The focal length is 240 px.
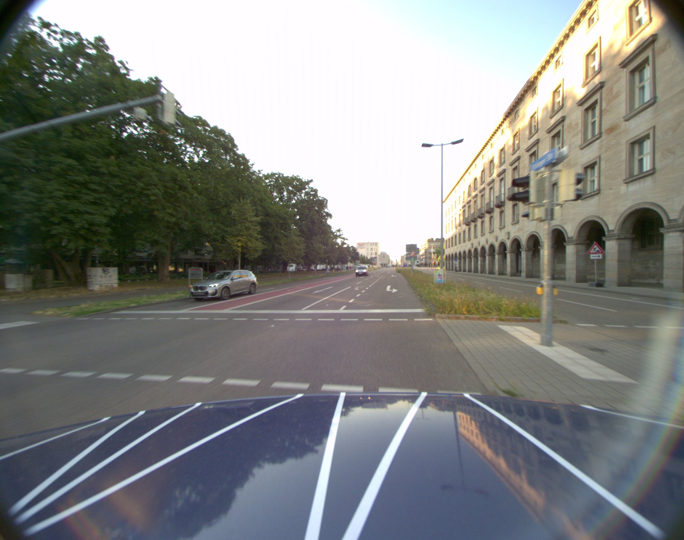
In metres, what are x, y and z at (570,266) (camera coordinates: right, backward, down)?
(18.56, -19.59, -0.52)

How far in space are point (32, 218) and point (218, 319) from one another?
1021 cm

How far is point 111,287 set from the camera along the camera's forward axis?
16000mm

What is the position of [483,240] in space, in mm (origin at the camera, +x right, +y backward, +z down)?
(22841, -39251, -5308)

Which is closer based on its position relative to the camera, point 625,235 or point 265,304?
point 265,304

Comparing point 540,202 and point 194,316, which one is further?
point 194,316

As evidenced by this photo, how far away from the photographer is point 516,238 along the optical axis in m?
28.8

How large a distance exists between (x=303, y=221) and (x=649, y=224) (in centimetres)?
3955

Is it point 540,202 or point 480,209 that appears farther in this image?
point 480,209

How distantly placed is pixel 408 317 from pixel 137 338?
7.52 metres

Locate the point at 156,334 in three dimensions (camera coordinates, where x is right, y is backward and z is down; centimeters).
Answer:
(-521, -669, 171)

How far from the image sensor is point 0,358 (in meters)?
5.10

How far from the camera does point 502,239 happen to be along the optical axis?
32030 millimetres

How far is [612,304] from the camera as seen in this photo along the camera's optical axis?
9.91 meters

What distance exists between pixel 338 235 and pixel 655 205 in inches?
2735

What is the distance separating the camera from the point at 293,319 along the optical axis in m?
7.90

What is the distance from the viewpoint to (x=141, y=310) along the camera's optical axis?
437 inches

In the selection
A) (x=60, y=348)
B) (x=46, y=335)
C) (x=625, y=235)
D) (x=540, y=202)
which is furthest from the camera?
(x=625, y=235)

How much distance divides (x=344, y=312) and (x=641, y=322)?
871cm

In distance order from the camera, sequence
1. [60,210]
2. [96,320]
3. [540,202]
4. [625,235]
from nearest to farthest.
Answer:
[540,202]
[96,320]
[60,210]
[625,235]

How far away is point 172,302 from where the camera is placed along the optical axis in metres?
12.9

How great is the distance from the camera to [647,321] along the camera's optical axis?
6.98 meters

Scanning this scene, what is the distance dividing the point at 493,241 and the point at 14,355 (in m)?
42.1
